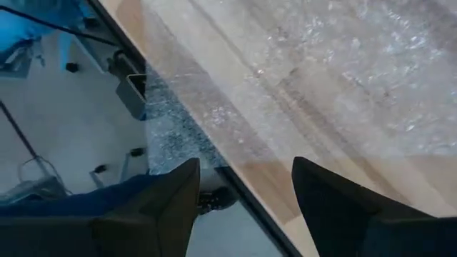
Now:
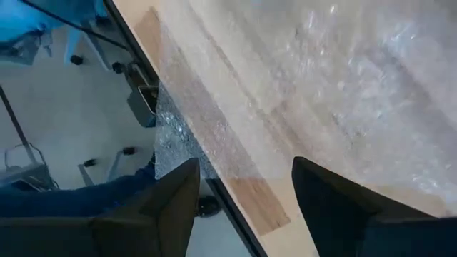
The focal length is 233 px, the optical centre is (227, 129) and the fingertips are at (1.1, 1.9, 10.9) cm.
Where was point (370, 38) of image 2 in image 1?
out of view
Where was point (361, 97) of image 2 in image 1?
[382, 53]
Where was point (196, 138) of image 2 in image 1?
[194, 122]
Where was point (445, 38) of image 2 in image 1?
out of view
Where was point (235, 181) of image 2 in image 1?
[246, 167]
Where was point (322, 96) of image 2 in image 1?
[335, 59]
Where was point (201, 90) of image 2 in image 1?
[195, 68]
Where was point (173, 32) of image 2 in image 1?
[157, 8]
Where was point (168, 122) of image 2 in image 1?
[159, 108]
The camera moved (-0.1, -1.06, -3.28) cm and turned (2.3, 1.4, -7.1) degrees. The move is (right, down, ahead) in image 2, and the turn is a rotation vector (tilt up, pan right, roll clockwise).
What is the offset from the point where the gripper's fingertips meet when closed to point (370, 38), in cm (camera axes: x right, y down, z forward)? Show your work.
Same point in image 1: out of view, so can't triangulate
Depth by eye ≈ 21.8 cm
Right of the camera ≈ 13.6 cm
Down from the camera ≈ -8.7 cm
From the fingertips = (right, down, depth) - fingertips = (13.6, -8.7, 21.8) - (1.1, 1.9, 10.9) = (12.5, -10.6, 10.9) cm
Between the fingers? no
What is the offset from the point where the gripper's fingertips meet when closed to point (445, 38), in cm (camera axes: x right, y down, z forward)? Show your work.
Same point in image 1: out of view, so can't triangulate
Depth by eye ≈ 19.7 cm
Right of the camera ≈ 18.7 cm
Down from the camera ≈ -7.7 cm
From the fingertips = (right, down, depth) - fingertips = (18.7, -7.7, 19.7) - (1.1, 1.9, 10.9) = (17.6, -9.6, 8.8) cm
Between the fingers? no
